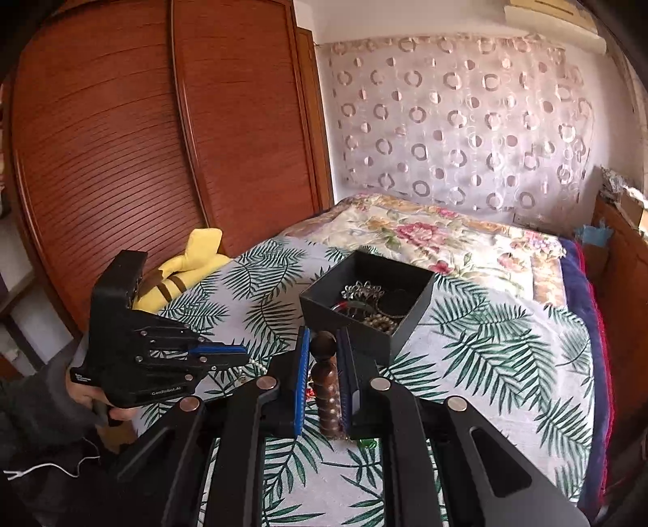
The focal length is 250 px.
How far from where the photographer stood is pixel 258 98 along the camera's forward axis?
0.93 meters

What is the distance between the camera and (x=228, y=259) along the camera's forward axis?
0.79 meters

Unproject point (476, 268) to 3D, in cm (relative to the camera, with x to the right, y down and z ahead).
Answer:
(59.0, -2.0, 82.8)

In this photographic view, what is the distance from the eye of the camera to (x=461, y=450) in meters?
0.05

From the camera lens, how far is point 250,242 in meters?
1.15

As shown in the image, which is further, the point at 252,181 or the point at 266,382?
the point at 252,181

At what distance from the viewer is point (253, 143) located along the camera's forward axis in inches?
39.61

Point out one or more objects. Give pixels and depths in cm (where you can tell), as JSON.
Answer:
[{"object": "dark wooden bead bracelet", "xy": [326, 389]}, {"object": "wooden wardrobe", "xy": [121, 142]}, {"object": "yellow plush toy", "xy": [190, 264], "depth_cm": 67.2}, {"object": "floral quilt", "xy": [425, 239], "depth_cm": 106.0}, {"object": "black open box", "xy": [409, 320], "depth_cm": 25.6}]

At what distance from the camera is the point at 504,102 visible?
1.10m

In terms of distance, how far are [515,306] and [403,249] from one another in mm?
727

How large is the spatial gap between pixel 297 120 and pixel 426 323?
1.28m

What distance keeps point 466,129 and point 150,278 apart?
209.4 cm

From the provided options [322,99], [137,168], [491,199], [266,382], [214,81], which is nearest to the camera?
[266,382]

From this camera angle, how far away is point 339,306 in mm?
335

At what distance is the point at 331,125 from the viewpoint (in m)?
2.06

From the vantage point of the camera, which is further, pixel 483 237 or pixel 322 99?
pixel 322 99

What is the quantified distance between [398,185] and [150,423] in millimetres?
2244

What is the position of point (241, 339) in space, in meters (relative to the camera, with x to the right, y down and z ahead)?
(-0.113, 0.091, 0.324)
